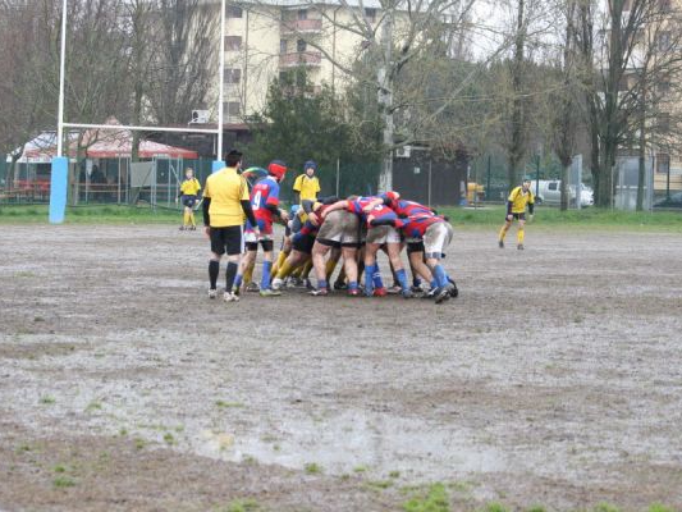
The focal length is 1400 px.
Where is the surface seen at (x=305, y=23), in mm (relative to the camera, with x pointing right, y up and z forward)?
(-1651, 10704, 64620)

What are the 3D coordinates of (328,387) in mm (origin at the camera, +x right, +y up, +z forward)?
(-104, -1068, 11414)

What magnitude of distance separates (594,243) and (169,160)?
26340mm

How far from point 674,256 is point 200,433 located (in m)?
24.4

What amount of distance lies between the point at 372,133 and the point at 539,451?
4343 centimetres

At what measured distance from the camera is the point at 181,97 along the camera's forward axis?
66.4 metres

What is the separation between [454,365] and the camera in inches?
508

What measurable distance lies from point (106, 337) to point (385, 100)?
3796 centimetres

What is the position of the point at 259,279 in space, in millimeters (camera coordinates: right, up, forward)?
(-1322, -382, 22637)

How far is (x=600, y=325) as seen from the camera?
16.6 meters

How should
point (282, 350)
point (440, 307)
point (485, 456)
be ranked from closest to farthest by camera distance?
point (485, 456) → point (282, 350) → point (440, 307)

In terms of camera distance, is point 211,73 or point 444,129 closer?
point 444,129

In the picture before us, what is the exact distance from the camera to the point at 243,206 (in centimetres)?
1862

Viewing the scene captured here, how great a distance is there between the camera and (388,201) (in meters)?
19.2

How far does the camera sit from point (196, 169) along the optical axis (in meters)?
60.6

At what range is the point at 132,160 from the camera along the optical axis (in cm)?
5863

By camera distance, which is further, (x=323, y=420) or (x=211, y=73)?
(x=211, y=73)

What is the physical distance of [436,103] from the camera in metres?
53.3

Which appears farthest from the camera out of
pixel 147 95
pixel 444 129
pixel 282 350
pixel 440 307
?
pixel 147 95

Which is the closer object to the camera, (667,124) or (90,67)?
(90,67)

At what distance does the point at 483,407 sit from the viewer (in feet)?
34.7

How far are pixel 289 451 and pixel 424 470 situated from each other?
36.9 inches

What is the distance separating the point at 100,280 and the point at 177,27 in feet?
149
